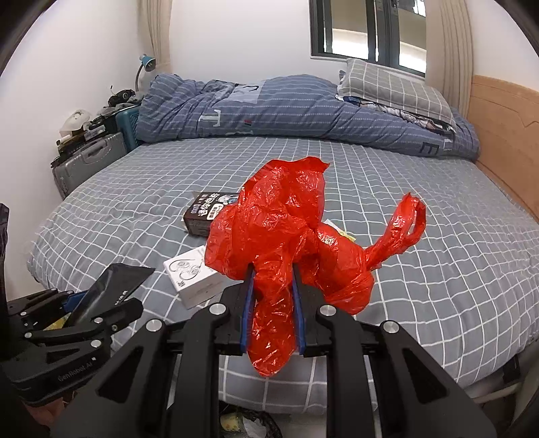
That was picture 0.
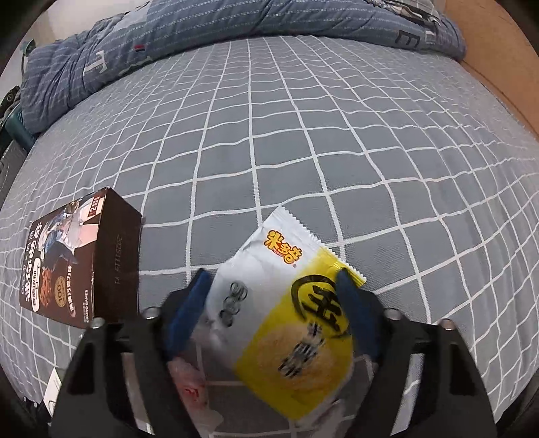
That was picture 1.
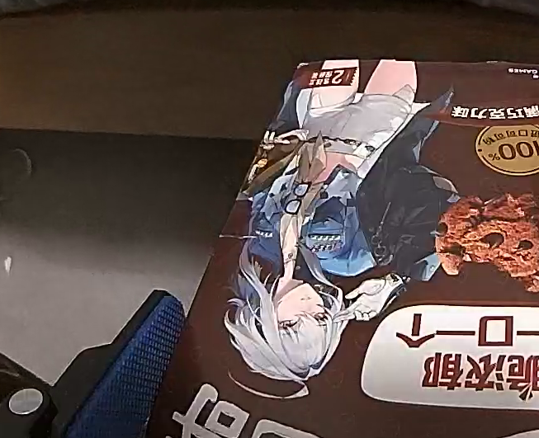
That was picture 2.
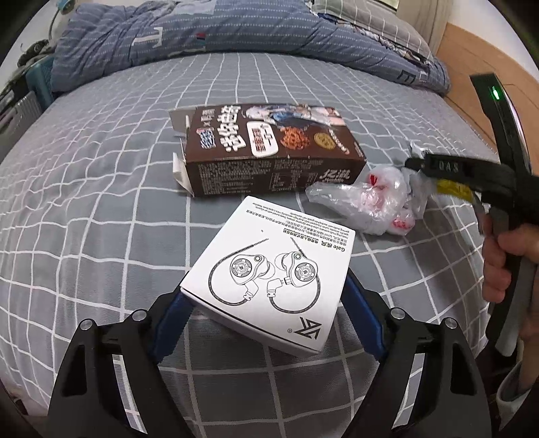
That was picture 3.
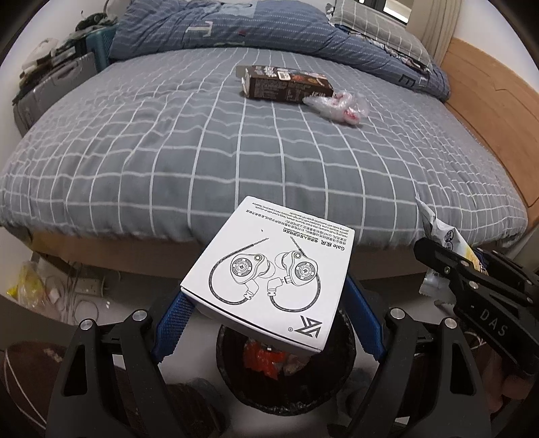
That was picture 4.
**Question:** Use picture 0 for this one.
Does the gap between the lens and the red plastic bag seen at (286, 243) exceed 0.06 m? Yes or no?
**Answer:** Yes

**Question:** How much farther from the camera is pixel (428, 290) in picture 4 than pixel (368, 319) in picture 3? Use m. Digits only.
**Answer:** 0.048

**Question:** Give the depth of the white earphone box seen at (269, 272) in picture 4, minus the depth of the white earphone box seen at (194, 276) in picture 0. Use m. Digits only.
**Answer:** -0.153

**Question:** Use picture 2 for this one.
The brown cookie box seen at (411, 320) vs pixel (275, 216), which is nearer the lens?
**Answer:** brown cookie box seen at (411, 320)

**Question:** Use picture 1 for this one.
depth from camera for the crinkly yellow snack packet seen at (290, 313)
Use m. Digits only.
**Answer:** 0.100

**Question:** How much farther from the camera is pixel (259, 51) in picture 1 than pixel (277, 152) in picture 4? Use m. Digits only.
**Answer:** 0.137

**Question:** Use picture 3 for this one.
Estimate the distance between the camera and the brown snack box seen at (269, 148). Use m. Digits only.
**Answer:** 0.147

